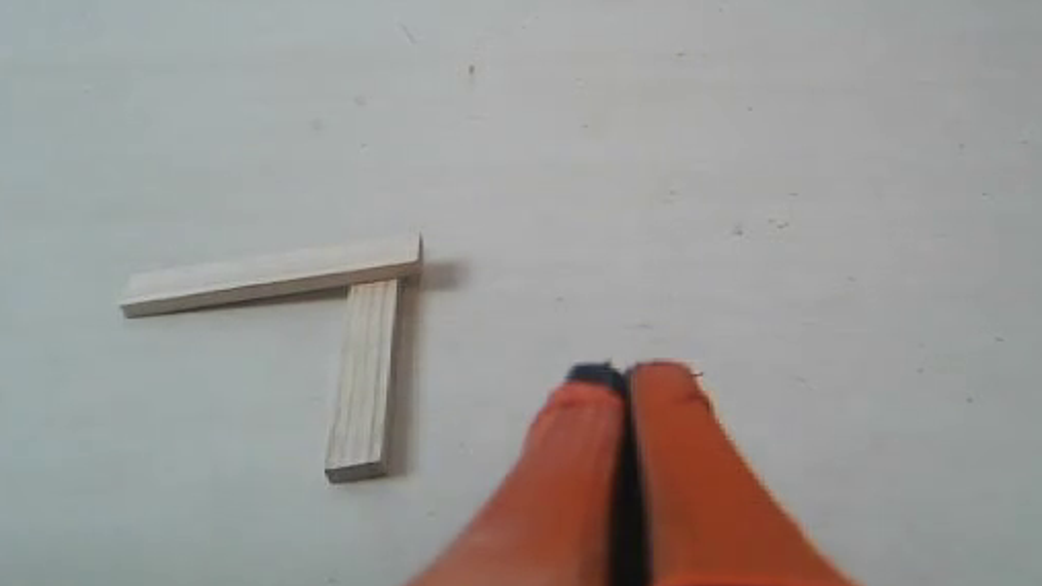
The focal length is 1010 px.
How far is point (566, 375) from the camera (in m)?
0.356
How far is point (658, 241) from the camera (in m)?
0.414
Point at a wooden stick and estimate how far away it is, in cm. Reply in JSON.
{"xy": [311, 270], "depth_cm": 38.7}
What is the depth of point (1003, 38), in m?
0.541
